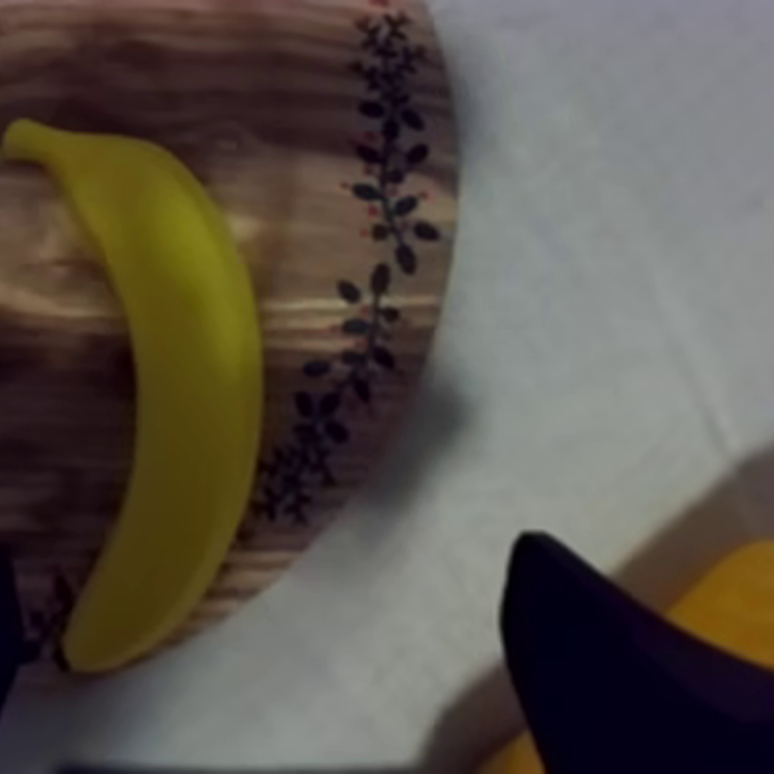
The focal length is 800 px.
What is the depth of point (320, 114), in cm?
21.5
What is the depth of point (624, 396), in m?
0.250
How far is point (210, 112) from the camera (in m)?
0.213
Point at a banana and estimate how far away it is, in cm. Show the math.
Pixel: (143, 204)
Edges: (118, 137), (176, 623)
Apparent span = sqrt((176 - 118)^2 + (623 - 137)^2) = 489 px
Physical span: about 12.3 cm
Distance from the camera = focal length * physical span / apparent span = 800 * 12.3 / 489 = 20.1 cm
